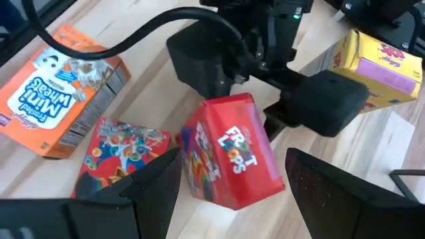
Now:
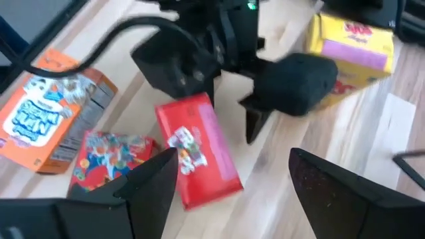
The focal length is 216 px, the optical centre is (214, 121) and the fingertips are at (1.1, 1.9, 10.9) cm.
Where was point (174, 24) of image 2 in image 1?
[225, 21]
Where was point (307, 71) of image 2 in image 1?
[344, 93]
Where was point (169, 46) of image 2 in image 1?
[211, 43]
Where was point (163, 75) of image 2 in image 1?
[201, 71]
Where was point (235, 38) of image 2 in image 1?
[275, 46]
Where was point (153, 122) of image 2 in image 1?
[165, 115]
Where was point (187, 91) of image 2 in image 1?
[220, 91]
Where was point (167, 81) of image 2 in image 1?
[203, 78]
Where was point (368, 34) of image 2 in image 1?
[401, 58]
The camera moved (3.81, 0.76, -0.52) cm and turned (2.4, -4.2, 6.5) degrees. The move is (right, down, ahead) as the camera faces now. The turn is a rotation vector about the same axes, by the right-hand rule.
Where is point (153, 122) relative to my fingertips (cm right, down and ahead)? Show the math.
Same point in image 1: (165, 115)
Lens distortion: small
Without the rotation = (165, 115) rotated by (-2.4, 4.2, -6.5) degrees = (182, 129)
Disparity in x = 182 - 153 = 29 px
Pixels from centre = 182 - 214 = -32 px
Depth = (focal length · move right - pixels from centre · move ahead) / disparity = (216 · 3.81 - (-32) · (-0.52)) / 29 = (822.96 - 16.64) / 29 = 806.32 / 29 = 27.8 cm
Right of the camera ≈ -8.0 cm
Down from the camera ≈ 0.2 cm
Offset = (right, down, depth) - fingertips = (-8.0, 0.2, 27.8) - (1.1, 1.9, 10.9) = (-9.1, -1.7, 16.9) cm
Would closing now pinch that exact spot? no
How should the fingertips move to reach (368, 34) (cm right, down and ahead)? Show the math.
Same point in image 1: (401, 58)
Lens distortion: small
Without the rotation = (401, 58) rotated by (-2.4, 4.2, -6.5) degrees = (419, 41)
Disparity in x = 419 - 368 = 51 px
Pixels from centre = 419 - 214 = 205 px
Depth = (focal length · move right - pixels from centre · move ahead) / disparity = (216 · 3.81 - 205 · (-0.52)) / 51 = (822.96 - (-106.6)) / 51 = 929.56 / 51 = 18.2 cm
Right of the camera ≈ 13.2 cm
Down from the camera ≈ -7.4 cm
Offset = (right, down, depth) - fingertips = (13.2, -7.4, 18.2) - (1.1, 1.9, 10.9) = (12.1, -9.3, 7.3) cm
Would closing now pinch that exact spot? no
